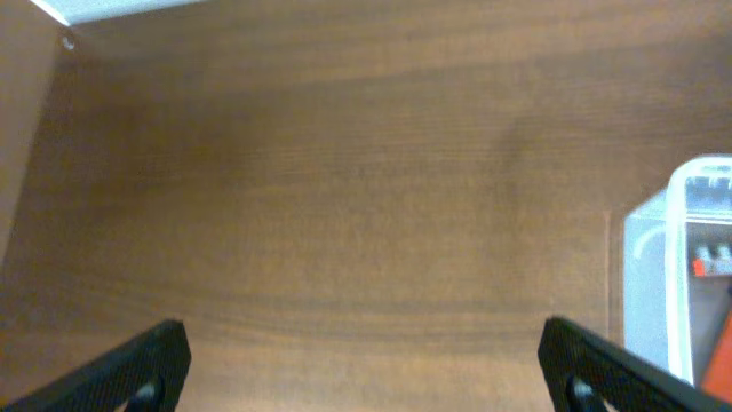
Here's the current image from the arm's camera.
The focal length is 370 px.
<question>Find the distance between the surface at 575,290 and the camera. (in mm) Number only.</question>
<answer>302</answer>
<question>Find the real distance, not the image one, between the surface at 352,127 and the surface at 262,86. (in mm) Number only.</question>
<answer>128</answer>
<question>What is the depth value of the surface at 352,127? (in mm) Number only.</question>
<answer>388</answer>
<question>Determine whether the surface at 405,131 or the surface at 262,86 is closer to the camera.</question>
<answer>surface at 405,131</answer>
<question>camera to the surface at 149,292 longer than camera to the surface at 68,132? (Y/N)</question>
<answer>N.</answer>
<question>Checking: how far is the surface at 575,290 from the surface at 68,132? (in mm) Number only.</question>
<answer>619</answer>
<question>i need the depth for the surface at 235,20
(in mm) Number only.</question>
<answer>467</answer>
